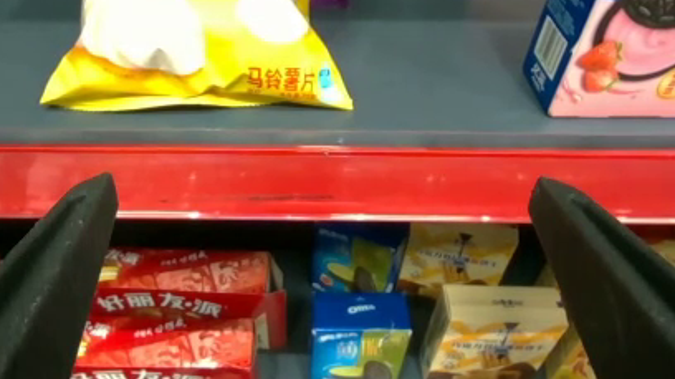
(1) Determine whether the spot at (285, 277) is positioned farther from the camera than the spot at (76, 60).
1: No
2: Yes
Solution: 2
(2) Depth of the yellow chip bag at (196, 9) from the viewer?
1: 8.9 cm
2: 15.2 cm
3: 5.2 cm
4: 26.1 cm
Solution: 4
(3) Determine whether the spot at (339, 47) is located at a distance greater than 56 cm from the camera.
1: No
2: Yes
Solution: 1
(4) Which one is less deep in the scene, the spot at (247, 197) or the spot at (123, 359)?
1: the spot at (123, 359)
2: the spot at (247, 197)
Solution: 2
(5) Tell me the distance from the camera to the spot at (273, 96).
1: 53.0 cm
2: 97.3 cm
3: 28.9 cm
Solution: 3
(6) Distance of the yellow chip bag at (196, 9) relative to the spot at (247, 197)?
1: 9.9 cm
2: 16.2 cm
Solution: 1
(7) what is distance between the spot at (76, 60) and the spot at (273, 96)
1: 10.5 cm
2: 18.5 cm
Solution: 1
